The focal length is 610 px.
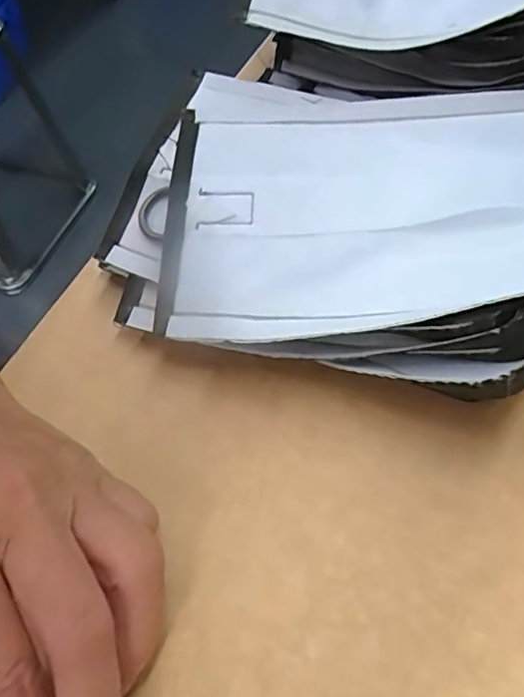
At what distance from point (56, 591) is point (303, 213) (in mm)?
169

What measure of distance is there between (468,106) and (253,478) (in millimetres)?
198

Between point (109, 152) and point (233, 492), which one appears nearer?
point (233, 492)

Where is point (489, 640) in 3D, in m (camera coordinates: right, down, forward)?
(0.076, 0.096, 0.217)

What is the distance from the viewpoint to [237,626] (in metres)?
0.225

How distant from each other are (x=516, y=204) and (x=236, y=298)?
0.392 feet

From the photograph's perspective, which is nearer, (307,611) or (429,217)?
(307,611)

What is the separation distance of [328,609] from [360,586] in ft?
0.045

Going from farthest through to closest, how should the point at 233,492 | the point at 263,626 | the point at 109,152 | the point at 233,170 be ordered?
the point at 109,152
the point at 233,170
the point at 233,492
the point at 263,626

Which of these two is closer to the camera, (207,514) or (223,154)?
(207,514)

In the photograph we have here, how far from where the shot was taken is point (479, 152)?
0.268 meters

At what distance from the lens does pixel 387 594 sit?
0.745ft

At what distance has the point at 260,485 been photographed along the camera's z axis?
0.816 ft

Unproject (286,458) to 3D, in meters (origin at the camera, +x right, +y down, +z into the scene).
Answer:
(0.010, 0.043, 0.253)

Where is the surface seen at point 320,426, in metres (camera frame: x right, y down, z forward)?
(0.024, 0.032, 0.260)

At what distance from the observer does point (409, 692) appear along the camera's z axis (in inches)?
8.38

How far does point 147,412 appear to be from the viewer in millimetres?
265

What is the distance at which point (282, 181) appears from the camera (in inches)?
10.61

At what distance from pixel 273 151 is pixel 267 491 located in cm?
15.3

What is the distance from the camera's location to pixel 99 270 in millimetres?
300

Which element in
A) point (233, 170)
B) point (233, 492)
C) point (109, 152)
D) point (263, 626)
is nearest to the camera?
point (263, 626)

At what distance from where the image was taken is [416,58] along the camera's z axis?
0.306m

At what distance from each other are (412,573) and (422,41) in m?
0.236
